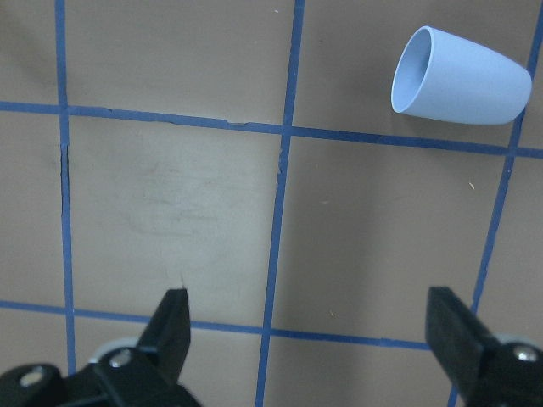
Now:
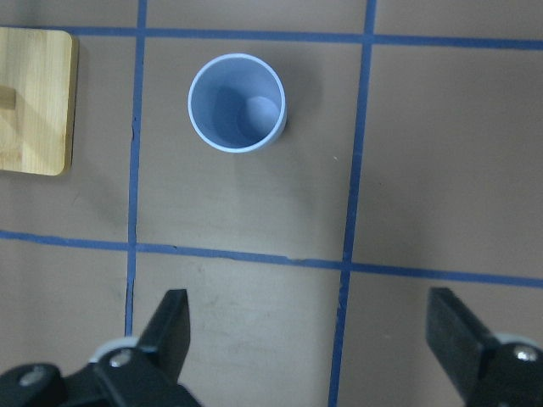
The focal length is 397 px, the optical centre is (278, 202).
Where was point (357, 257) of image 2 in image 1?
[297, 120]
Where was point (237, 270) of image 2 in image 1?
[176, 134]
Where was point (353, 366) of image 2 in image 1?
[293, 231]
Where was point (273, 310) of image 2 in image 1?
[214, 177]
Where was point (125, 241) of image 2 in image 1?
[56, 103]
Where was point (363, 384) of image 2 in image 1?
[302, 248]
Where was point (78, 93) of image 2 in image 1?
out of view
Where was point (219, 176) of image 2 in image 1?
[153, 31]
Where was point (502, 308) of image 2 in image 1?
[437, 172]
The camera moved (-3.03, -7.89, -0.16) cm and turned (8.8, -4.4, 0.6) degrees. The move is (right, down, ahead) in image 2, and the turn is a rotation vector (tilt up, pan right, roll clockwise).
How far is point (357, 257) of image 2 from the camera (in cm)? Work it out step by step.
Match in image 1: (297, 120)
Lens distortion: small
With the camera's turn undone = (297, 120) rotated by (-8.8, 4.4, -0.6) degrees = (327, 181)
Parallax in y = 181 - 257 = -76 px
Pixels from centre = 181 - 202 = -21 px
Depth = (focal length * move down - pixels from centre * move ahead) / parallax = (397 * (-7.89) - (-21) * (-0.16)) / (-76) = (-3132.33 - 3.36) / (-76) = -3135.69 / (-76) = 41.3 cm
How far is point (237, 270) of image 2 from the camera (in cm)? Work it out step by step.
Match in image 1: (176, 134)
Lens distortion: small
With the camera's turn undone = (176, 134) rotated by (-8.8, 4.4, -0.6) degrees = (209, 197)
Parallax in y = 197 - 270 = -73 px
Pixels from centre = 197 - 202 = -5 px
Depth = (focal length * move down - pixels from centre * move ahead) / parallax = (397 * (-7.89) - (-5) * (-0.16)) / (-73) = (-3132.33 - 0.8) / (-73) = -3133.13 / (-73) = 42.9 cm
